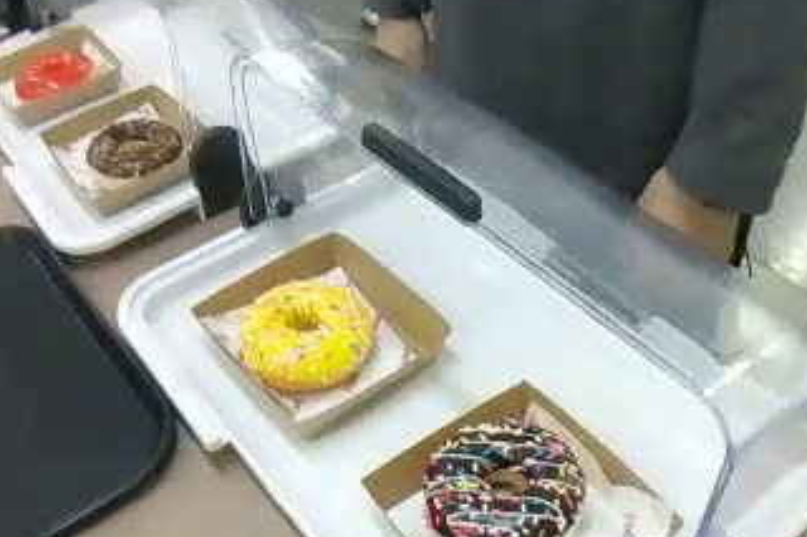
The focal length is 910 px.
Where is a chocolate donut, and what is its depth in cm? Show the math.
Position in the image: (505, 485)
Edges: (424, 492), (583, 492)
Size in the image = 583 - 424 = 159 px
Actual size: about 8.9 cm
Distance from the camera = focal length * actual size / size in the image = 910 * 8.9 / 159 = 50.9 cm
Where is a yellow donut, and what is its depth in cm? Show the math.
Position in the image: (308, 331)
Edges: (240, 336), (374, 336)
Size in the image = 374 - 240 = 134 px
Actual size: about 9.0 cm
Distance from the camera = focal length * actual size / size in the image = 910 * 9.0 / 134 = 61.1 cm
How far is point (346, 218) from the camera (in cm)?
74.4
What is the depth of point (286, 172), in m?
0.686
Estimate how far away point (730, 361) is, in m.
0.389
